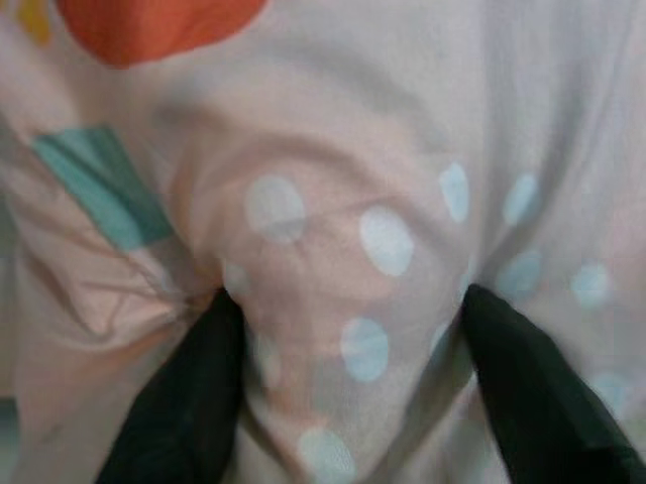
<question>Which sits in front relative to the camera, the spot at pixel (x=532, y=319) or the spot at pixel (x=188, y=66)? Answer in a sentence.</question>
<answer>That's the spot at pixel (x=188, y=66).</answer>
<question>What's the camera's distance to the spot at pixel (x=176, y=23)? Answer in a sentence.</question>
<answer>The depth is 6.8 centimetres.</answer>
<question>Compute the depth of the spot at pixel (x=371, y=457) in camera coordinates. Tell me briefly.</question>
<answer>Approximately 8.2 centimetres.</answer>
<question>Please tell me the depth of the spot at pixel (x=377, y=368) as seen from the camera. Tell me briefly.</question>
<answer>7.9 centimetres from the camera.</answer>
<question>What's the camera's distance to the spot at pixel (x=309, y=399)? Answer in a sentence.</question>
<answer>The depth is 7.8 centimetres.</answer>
